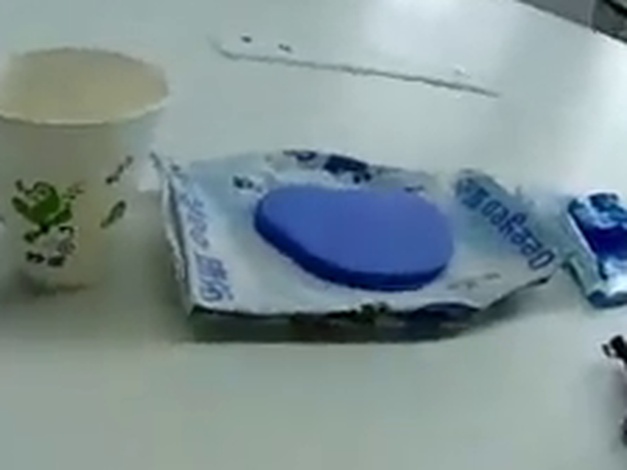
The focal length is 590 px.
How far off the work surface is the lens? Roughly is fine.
The lens's height over the work surface is 17cm.
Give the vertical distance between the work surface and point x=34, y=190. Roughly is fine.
Measured up from the work surface, point x=34, y=190 is at 5cm.
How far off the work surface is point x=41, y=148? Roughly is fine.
Point x=41, y=148 is 7cm above the work surface.
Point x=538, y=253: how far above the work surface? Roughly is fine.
Measured up from the work surface, point x=538, y=253 is at 2cm.
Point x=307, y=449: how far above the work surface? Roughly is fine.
Measured up from the work surface, point x=307, y=449 is at 0cm.
